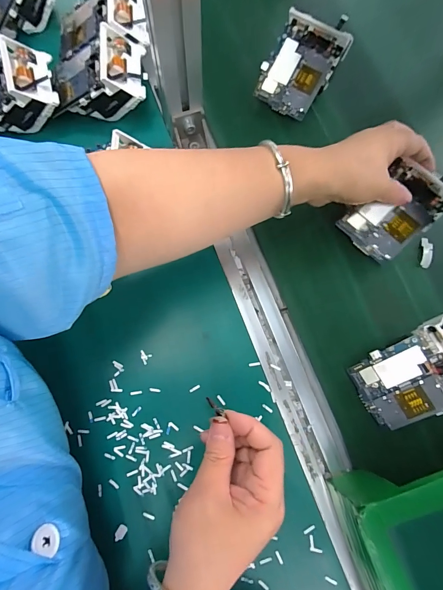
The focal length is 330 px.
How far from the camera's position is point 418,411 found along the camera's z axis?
30.2 centimetres

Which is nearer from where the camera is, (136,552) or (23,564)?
(23,564)

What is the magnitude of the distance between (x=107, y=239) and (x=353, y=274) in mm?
265

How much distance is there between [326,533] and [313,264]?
0.884 ft

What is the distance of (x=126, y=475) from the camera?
1.007 ft

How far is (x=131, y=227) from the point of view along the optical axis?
23.7cm

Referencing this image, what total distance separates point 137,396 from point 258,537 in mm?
180

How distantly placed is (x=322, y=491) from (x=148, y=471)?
6.70 inches

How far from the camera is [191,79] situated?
35.8 cm

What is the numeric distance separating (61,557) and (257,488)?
13.2cm

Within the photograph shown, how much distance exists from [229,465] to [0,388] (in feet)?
0.505

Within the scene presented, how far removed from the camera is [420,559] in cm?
22.9

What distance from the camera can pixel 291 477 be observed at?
308mm

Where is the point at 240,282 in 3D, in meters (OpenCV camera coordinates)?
(0.020, -0.011, 0.361)

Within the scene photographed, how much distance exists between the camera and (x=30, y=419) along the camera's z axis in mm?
204

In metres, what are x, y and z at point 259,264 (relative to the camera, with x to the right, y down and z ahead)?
(0.042, -0.032, 0.369)

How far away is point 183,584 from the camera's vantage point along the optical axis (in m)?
0.185

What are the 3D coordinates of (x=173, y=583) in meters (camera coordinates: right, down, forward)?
(-0.029, 0.177, 0.187)

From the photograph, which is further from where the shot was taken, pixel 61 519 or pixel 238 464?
pixel 238 464

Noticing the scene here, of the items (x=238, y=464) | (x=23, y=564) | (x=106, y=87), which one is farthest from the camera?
(x=106, y=87)

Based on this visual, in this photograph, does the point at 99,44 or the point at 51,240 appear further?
the point at 99,44

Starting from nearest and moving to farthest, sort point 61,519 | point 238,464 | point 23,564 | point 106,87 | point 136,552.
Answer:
1. point 23,564
2. point 61,519
3. point 238,464
4. point 136,552
5. point 106,87

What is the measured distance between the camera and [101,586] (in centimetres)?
22.0
